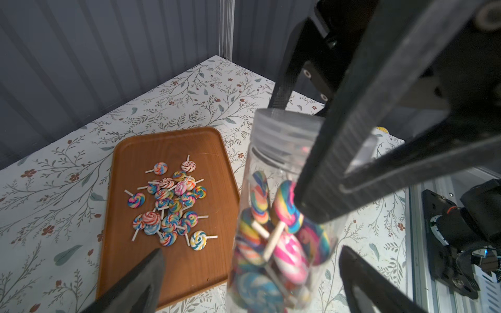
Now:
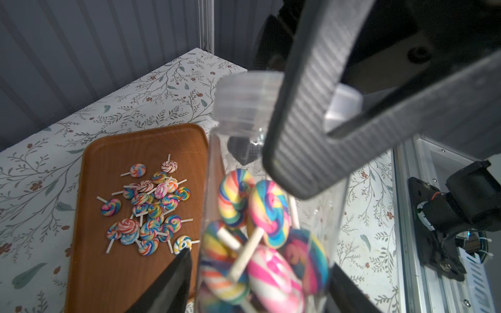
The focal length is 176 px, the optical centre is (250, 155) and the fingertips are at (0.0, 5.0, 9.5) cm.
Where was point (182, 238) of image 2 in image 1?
[198, 232]
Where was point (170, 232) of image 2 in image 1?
[188, 227]
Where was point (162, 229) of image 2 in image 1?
[180, 223]
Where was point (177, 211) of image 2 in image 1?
[194, 208]
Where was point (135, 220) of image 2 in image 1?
[157, 213]
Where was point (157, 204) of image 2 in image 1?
[177, 200]
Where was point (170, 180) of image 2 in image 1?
[189, 178]
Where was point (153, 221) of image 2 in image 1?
[172, 215]
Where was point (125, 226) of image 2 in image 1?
[148, 218]
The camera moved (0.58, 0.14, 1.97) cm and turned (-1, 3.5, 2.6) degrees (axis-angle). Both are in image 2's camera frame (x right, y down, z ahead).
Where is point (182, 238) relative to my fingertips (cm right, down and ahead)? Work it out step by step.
Match in image 1: (198, 232)
Lens distortion: small
Corrected for the turn = (198, 232) rotated by (1, -3.5, -2.6) degrees = (190, 232)
Shift in x = 190 − 182 = 8 px, too small to triangulate
Depth ≈ 27.0 cm
Right of the camera ≈ -10.4 cm
Down from the camera ≈ 11.8 cm
Offset = (right, down, depth) − fingertips = (-10.4, 11.8, 27.0) − (0.0, 5.0, 9.5) = (-10.4, 6.8, 17.5) cm
Between the fingers? no
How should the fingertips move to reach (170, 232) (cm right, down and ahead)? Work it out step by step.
Match in image 1: (188, 227)
Lens distortion: small
Corrected for the turn = (188, 227) rotated by (1, -3.5, -2.6) degrees = (179, 228)
Shift in x = 179 − 170 = 9 px, too small to triangulate
Depth ≈ 27.1 cm
Right of the camera ≈ -12.3 cm
Down from the camera ≈ 11.1 cm
Offset = (right, down, depth) − fingertips = (-12.3, 11.1, 27.1) − (0.0, 5.0, 9.5) = (-12.3, 6.1, 17.6) cm
Between the fingers? no
